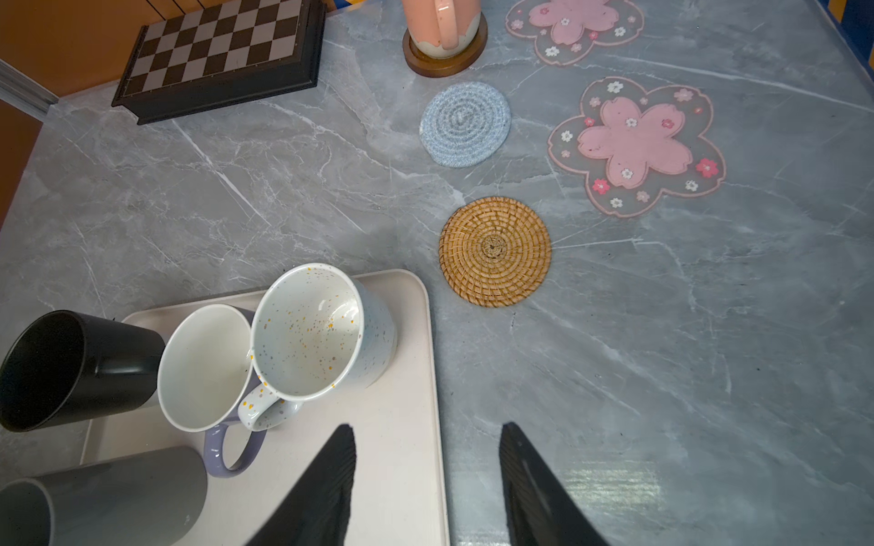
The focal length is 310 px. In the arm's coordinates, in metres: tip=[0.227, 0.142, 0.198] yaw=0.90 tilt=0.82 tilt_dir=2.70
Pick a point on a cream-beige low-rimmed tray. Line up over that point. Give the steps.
Cream-beige low-rimmed tray: at (398, 492)
Going straight down, the gripper lands at: (475, 398)
Error right in the image ≈ -0.067 m
Error up in the image ≈ -0.068 m
Image right, in the arm's axes = (cos(yaw), sin(yaw)) = (cos(0.90), sin(0.90)) = (0.622, 0.783)
Image up, in the arm's axes = (-sin(yaw), cos(yaw)) = (-0.783, 0.622)
Move = error right * image right + error up * image up = -0.067 * (0.622, 0.783) + (-0.068) * (-0.783, 0.622) = (0.012, -0.095) m
Target = tip + move = (0.227, 0.142) + (0.012, -0.095) = (0.239, 0.047) m
Length of the move = sqrt(0.012^2 + (-0.095)^2) = 0.096 m
Lined up already (within 0.02 m)? 0.096 >= 0.02, so no
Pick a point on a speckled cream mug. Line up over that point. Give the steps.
Speckled cream mug: at (323, 344)
Going straight down, the gripper lands at: (475, 398)
Error right in the image ≈ -0.144 m
Error up in the image ≈ 0.046 m
Image right, in the arm's axes = (cos(yaw), sin(yaw)) = (cos(0.90), sin(0.90)) = (0.622, 0.783)
Image up, in the arm's axes = (-sin(yaw), cos(yaw)) = (-0.783, 0.622)
Move = error right * image right + error up * image up = -0.144 * (0.622, 0.783) + 0.046 * (-0.783, 0.622) = (-0.126, -0.084) m
Target = tip + move = (0.227, 0.142) + (-0.126, -0.084) = (0.101, 0.058) m
Length of the move = sqrt((-0.126)^2 + (-0.084)^2) = 0.151 m
Lined up already (within 0.02 m)? 0.151 >= 0.02, so no
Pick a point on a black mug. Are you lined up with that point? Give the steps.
Black mug: at (95, 347)
Going straight down, the gripper lands at: (475, 398)
Error right in the image ≈ -0.294 m
Error up in the image ≈ 0.040 m
Image right, in the arm's axes = (cos(yaw), sin(yaw)) = (cos(0.90), sin(0.90)) = (0.622, 0.783)
Image up, in the arm's axes = (-sin(yaw), cos(yaw)) = (-0.783, 0.622)
Move = error right * image right + error up * image up = -0.294 * (0.622, 0.783) + 0.040 * (-0.783, 0.622) = (-0.214, -0.205) m
Target = tip + move = (0.227, 0.142) + (-0.214, -0.205) = (0.013, -0.063) m
Length of the move = sqrt((-0.214)^2 + (-0.205)^2) = 0.296 m
Lined up (within 0.02 m)? 0.296 >= 0.02, so no
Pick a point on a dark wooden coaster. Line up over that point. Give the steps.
Dark wooden coaster: at (429, 67)
Going straight down, the gripper lands at: (475, 398)
Error right in the image ≈ -0.035 m
Error up in the image ≈ 0.358 m
Image right, in the arm's axes = (cos(yaw), sin(yaw)) = (cos(0.90), sin(0.90)) = (0.622, 0.783)
Image up, in the arm's axes = (-sin(yaw), cos(yaw)) = (-0.783, 0.622)
Move = error right * image right + error up * image up = -0.035 * (0.622, 0.783) + 0.358 * (-0.783, 0.622) = (-0.302, 0.195) m
Target = tip + move = (0.227, 0.142) + (-0.302, 0.195) = (-0.075, 0.337) m
Length of the move = sqrt((-0.302)^2 + 0.195^2) = 0.359 m
Lined up already (within 0.02 m)? 0.359 >= 0.02, so no
